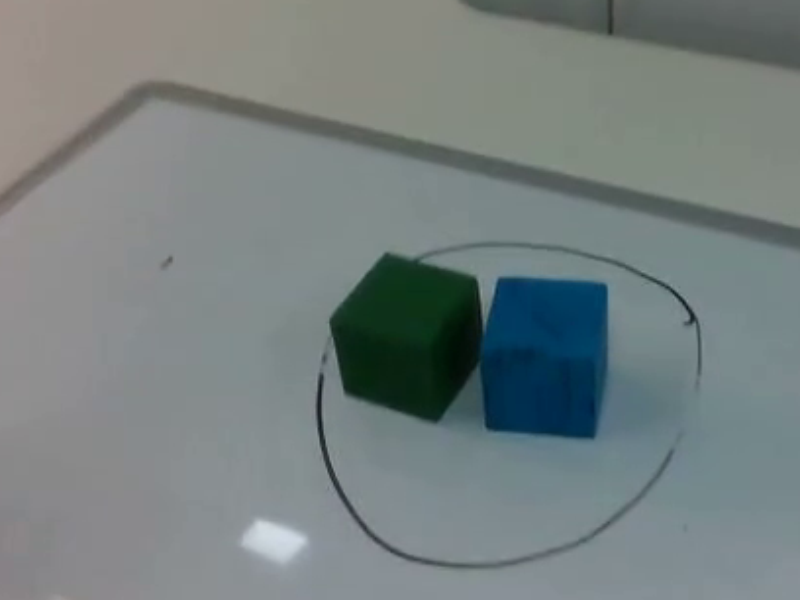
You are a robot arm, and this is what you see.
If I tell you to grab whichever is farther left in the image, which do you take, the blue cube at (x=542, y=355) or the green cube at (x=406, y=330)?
The green cube.
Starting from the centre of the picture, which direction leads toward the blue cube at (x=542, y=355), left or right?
Right.
